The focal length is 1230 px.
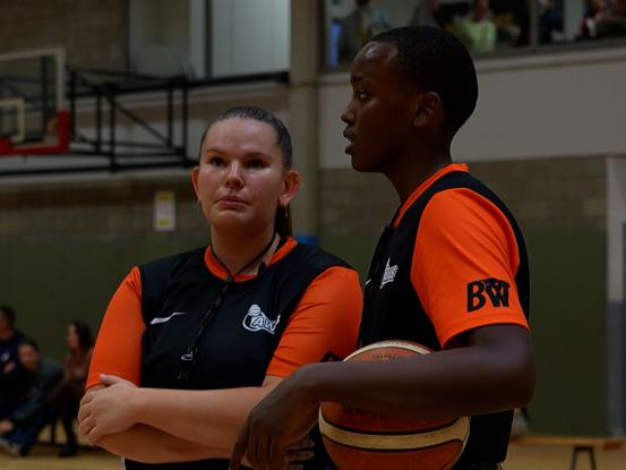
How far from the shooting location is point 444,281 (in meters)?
2.04

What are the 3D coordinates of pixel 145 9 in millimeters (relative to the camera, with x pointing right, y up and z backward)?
(-2385, 3207, -17602)

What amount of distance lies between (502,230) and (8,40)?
17514 millimetres

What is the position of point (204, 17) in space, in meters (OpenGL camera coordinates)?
(-1.50, 3.01, -17.11)

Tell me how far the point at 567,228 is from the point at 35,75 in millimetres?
6986

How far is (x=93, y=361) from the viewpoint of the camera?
2888 millimetres

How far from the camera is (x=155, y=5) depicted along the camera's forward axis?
17.6 meters

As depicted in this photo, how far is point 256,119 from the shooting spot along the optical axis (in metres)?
2.94

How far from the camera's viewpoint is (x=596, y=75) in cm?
1360

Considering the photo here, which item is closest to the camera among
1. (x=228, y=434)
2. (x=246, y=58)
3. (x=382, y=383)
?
(x=382, y=383)

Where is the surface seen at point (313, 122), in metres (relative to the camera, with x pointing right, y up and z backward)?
(0.00, 1.41, -15.51)

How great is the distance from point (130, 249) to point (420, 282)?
15.3 metres

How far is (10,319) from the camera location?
1352cm

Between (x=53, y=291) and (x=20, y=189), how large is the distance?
5.74 ft

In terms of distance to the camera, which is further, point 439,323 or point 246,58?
point 246,58

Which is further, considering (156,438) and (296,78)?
(296,78)

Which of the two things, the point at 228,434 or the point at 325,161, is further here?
the point at 325,161

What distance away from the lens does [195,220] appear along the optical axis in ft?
54.5

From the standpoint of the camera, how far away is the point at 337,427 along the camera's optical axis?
206 cm

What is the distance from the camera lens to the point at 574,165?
1377cm

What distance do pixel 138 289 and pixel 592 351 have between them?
446 inches

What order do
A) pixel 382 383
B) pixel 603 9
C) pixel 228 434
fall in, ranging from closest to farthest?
1. pixel 382 383
2. pixel 228 434
3. pixel 603 9

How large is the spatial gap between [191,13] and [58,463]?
7207 millimetres
